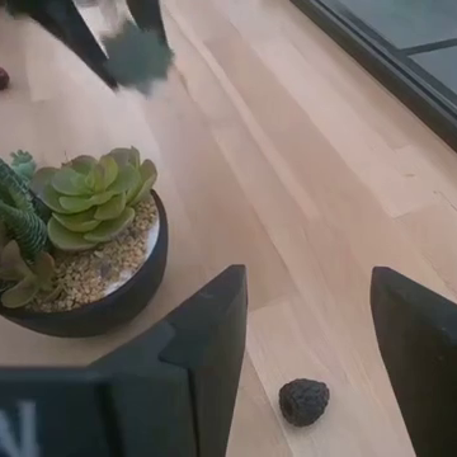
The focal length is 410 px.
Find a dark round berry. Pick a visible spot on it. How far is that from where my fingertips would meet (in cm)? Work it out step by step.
Where the fingertips would meet: pixel (307, 298), depth ~ 10.9 cm
Dark round berry: pixel (305, 400), depth ~ 21.1 cm
Forward = object depth - fingertip depth = 21.1 - 10.9 = 10.2 cm
Right of the fingertips ~ 0.9 cm
Down from the fingertips ~ 7.0 cm
Total distance = sqrt(forward**2 + right**2 + down**2) = sqrt(10.2**2 + 0.9**2 + 7.0**2) = 12.4 cm
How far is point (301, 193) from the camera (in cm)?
32.7
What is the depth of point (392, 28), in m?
2.627
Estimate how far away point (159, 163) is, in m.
0.341
